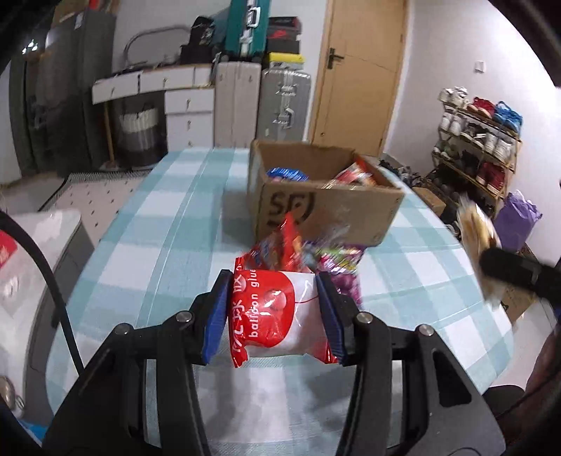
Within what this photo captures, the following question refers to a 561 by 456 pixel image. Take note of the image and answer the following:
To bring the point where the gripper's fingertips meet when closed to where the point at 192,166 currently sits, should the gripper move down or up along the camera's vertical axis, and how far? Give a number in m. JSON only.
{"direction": "up", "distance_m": 0.188}

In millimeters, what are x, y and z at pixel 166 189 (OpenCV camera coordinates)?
(-245, -73, 439)

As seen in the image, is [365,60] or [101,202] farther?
[365,60]

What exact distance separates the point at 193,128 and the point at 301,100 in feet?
3.02

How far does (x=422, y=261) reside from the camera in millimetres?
345

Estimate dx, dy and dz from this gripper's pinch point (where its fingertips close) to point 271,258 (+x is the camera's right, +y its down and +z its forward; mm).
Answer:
(-4, 7, 117)

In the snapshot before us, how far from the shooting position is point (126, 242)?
29.5 cm

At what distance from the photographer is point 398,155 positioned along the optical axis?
2427 mm

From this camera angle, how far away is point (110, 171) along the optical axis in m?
1.54

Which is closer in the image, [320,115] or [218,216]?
[218,216]

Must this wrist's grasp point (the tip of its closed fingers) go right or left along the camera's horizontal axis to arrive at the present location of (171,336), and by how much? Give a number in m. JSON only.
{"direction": "left", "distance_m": 0.036}

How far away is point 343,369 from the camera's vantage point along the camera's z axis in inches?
7.31

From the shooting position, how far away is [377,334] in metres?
0.06

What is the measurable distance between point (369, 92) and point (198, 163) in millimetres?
2464

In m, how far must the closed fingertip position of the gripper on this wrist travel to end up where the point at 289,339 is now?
0.04

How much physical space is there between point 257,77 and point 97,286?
5.599ft

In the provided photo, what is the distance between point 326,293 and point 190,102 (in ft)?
5.93

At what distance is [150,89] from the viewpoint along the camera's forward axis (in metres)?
1.29

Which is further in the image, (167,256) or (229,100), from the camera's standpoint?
(229,100)

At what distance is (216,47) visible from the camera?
127.6 centimetres

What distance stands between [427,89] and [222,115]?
2.32 meters

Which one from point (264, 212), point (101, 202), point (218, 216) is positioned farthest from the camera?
point (101, 202)

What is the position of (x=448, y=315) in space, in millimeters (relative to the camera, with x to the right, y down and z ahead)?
(284, 153, 243)

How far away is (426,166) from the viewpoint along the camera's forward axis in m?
1.94

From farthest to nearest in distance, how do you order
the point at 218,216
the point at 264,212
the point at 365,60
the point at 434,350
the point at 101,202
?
1. the point at 365,60
2. the point at 101,202
3. the point at 218,216
4. the point at 264,212
5. the point at 434,350

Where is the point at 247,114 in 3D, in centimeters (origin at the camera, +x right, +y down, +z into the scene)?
(-22.4, -86.8, 157.9)

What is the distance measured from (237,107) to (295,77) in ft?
1.73
